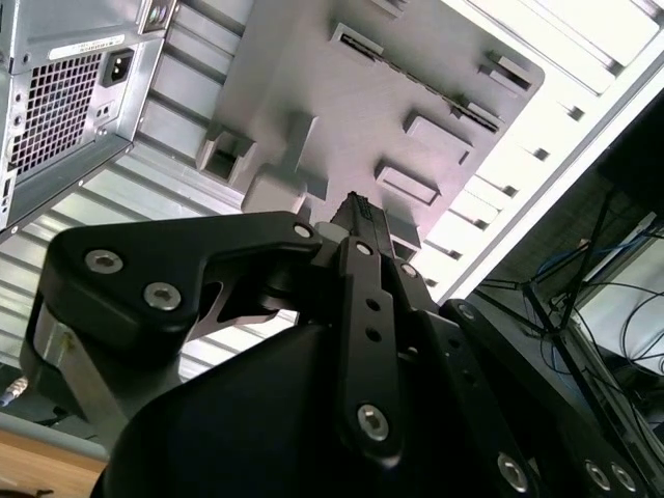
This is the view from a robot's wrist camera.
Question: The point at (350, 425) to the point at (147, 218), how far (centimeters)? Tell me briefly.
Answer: It's about 38 centimetres.

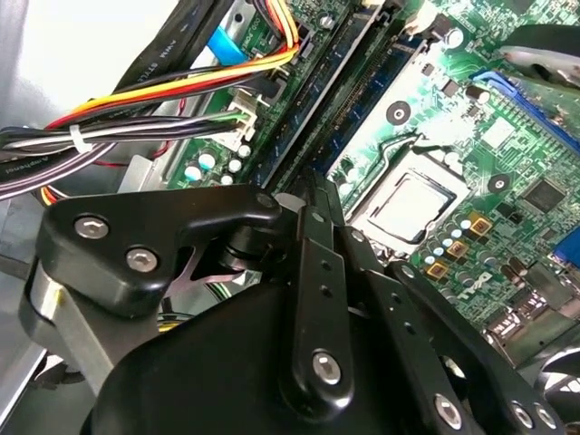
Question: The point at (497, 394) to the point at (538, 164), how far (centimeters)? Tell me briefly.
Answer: It's about 16 centimetres.

